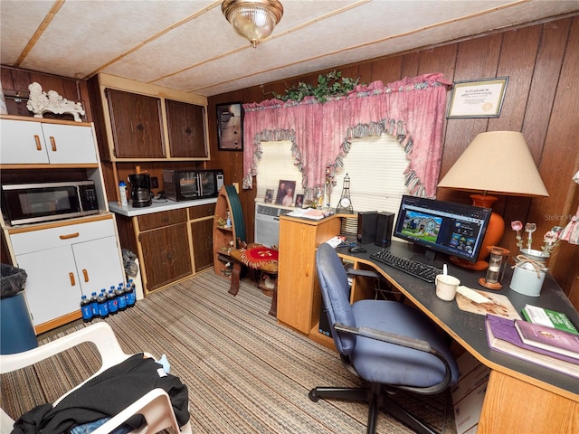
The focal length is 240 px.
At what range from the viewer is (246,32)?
44.3 inches

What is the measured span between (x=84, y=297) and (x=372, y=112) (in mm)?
3034

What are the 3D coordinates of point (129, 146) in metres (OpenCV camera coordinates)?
(-1.74, -0.76, 2.62)

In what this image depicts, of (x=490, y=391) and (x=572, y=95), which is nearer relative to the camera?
(x=490, y=391)

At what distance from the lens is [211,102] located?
126 inches

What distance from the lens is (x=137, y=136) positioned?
8.74 feet

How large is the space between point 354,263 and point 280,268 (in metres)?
0.65

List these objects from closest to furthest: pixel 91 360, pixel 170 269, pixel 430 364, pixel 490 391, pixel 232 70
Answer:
pixel 490 391, pixel 430 364, pixel 91 360, pixel 232 70, pixel 170 269

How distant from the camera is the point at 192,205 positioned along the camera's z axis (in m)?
2.89

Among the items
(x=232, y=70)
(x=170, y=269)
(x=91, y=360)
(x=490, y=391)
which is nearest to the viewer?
(x=490, y=391)

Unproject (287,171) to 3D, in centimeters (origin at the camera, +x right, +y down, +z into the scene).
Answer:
(-3, -51, 268)

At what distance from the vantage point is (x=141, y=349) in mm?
1892

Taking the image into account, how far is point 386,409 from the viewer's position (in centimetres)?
137

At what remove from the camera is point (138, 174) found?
2.59 metres

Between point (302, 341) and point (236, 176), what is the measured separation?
2096 mm

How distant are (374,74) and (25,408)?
10.8ft

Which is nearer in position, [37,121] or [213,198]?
[37,121]

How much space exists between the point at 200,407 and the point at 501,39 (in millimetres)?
2939

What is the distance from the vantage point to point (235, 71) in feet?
7.52

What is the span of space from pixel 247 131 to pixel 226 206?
3.14ft

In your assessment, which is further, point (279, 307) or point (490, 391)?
point (279, 307)

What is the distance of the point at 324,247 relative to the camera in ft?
4.36

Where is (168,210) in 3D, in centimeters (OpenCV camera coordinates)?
(-134, -8, 268)
